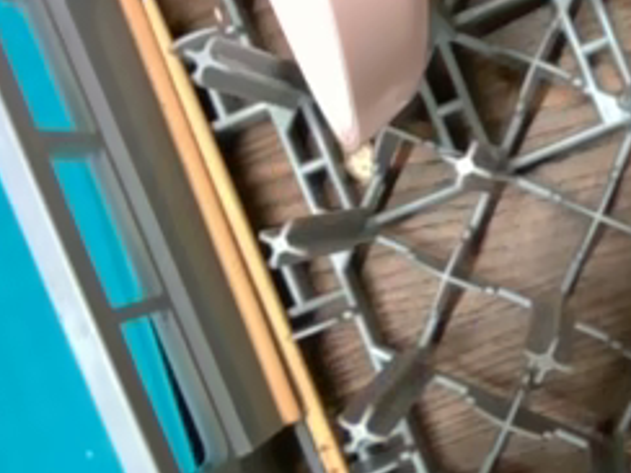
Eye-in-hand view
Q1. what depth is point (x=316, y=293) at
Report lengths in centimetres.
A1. 31.1 centimetres

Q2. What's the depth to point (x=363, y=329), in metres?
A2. 0.299 metres

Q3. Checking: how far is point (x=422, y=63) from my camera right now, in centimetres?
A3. 17.4 centimetres

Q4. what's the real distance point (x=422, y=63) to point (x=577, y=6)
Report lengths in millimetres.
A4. 126 millimetres

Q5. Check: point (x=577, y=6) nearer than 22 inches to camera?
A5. Yes

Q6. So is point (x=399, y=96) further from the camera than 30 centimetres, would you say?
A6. No

